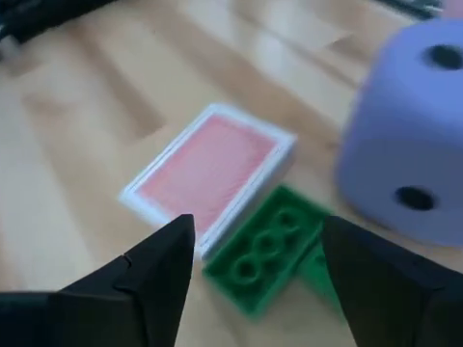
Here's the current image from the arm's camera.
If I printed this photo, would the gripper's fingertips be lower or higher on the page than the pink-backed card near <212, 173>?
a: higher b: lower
b
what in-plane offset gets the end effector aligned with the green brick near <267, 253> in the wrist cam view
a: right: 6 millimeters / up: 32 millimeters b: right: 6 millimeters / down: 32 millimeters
b
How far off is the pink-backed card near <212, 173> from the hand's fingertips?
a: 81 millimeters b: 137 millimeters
a
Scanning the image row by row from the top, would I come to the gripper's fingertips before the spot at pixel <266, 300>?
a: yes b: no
a
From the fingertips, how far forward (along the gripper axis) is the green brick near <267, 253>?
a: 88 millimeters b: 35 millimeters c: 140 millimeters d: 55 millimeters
b
